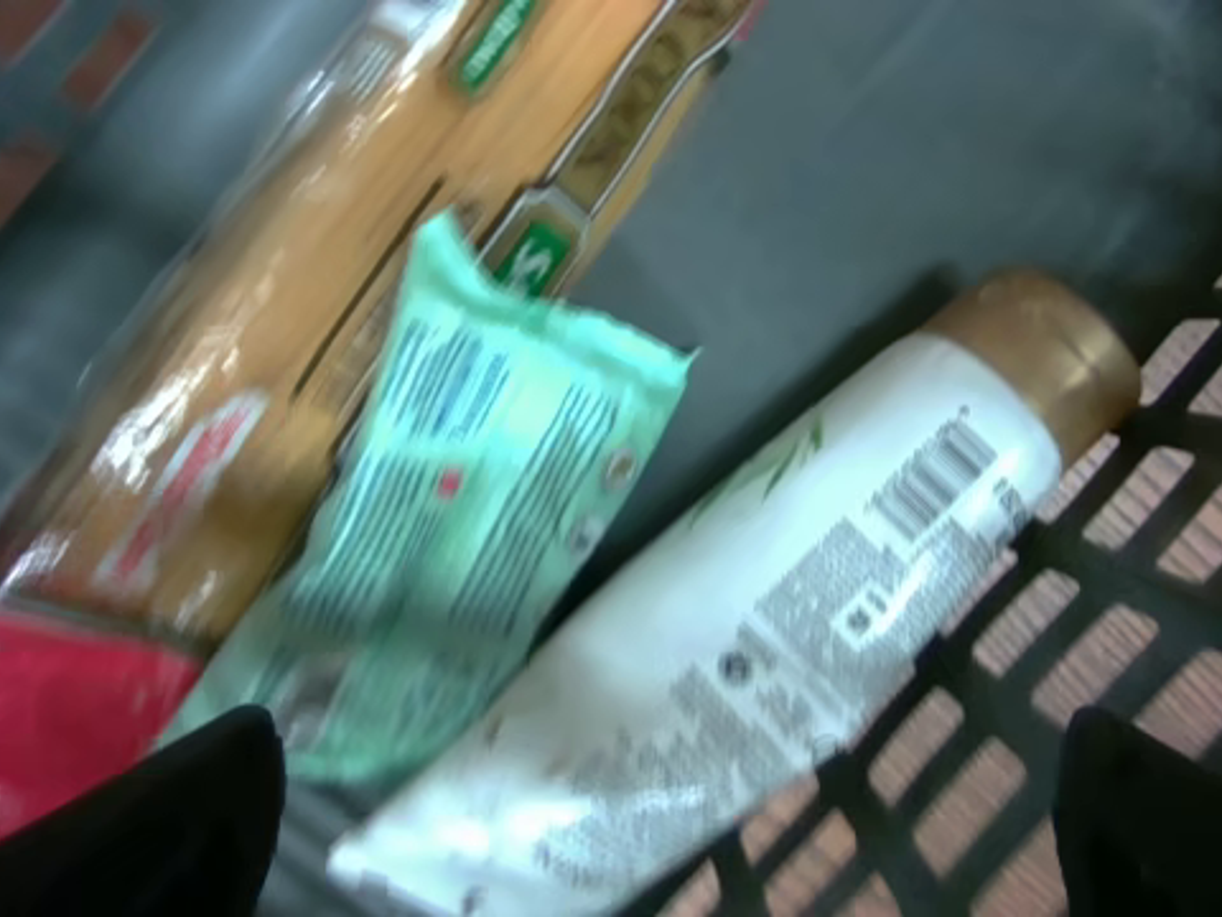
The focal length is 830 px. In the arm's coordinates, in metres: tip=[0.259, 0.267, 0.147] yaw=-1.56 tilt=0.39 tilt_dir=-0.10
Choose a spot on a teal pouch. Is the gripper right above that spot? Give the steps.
Teal pouch: at (525, 398)
Where the gripper would land: (633, 576)
Offset right in the image ≈ -0.024 m
Offset up in the image ≈ 0.042 m
Image right, in the arm's axes = (cos(yaw), sin(yaw)) = (cos(-1.56), sin(-1.56)) = (0.011, -1.000)
Image up, in the arm's axes = (-sin(yaw), cos(yaw)) = (1.000, 0.011)
Move = offset right · image right + offset up · image up = -0.024 · (0.011, -1.000) + 0.042 · (1.000, 0.011) = (0.042, 0.024) m
Target = tip + move = (0.259, 0.267) + (0.042, 0.024) = (0.301, 0.291) m
Length of the move = √(0.042² + 0.024²) = 0.048 m
Lined up (within 0.02 m)? 0.048 ≥ 0.02, so no
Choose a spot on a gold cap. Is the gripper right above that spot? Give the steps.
Gold cap: at (1022, 322)
Where the gripper would land: (633, 576)
Offset right in the image ≈ 0.088 m
Offset up in the image ≈ 0.060 m
Image right, in the arm's axes = (cos(yaw), sin(yaw)) = (cos(-1.56), sin(-1.56)) = (0.011, -1.000)
Image up, in the arm's axes = (-sin(yaw), cos(yaw)) = (1.000, 0.011)
Move = offset right · image right + offset up · image up = 0.088 · (0.011, -1.000) + 0.060 · (1.000, 0.011) = (0.061, -0.087) m
Target = tip + move = (0.259, 0.267) + (0.061, -0.087) = (0.320, 0.180) m
Length of the move = √(0.061² + (-0.087)²) = 0.106 m
Lined up (within 0.02 m)? 0.106 ≥ 0.02, so no
